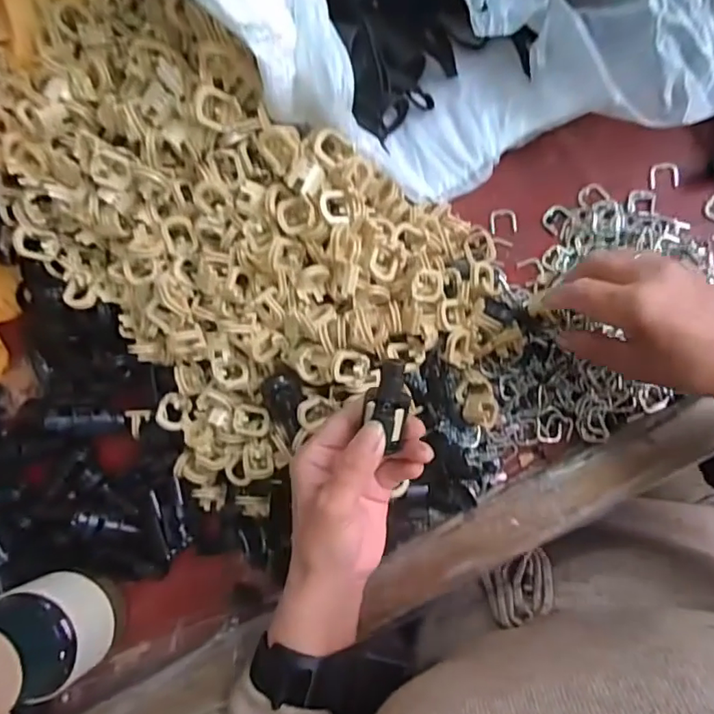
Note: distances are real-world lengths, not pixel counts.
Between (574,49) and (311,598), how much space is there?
38.9cm

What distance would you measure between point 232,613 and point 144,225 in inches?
11.71

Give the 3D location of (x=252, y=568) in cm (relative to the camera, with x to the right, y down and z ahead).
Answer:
(-8.3, 17.0, 41.5)

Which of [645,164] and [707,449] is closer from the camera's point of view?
[707,449]

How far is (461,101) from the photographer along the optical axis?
411 mm

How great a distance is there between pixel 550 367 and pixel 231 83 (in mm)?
277

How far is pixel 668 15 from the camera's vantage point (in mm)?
318

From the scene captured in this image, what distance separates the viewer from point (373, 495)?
31.8 cm

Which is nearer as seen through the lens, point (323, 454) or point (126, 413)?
point (323, 454)

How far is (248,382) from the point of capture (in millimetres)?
396

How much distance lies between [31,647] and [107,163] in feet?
1.08

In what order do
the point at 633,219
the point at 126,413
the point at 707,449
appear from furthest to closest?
1. the point at 126,413
2. the point at 633,219
3. the point at 707,449

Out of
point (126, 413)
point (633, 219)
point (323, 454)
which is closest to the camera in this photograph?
point (323, 454)

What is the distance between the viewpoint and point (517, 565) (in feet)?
1.27

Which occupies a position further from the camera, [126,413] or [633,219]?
[126,413]

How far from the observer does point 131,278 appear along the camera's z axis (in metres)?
0.39

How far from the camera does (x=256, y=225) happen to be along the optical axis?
366 millimetres

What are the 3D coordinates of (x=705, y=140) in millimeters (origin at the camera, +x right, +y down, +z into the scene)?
(247, -152, 375)

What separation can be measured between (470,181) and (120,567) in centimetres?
40.1

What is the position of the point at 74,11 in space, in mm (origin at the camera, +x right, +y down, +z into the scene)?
(-186, -227, 387)

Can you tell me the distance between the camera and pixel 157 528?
0.40m

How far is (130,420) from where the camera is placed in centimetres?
42.1

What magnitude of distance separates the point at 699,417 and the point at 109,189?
42.5 cm
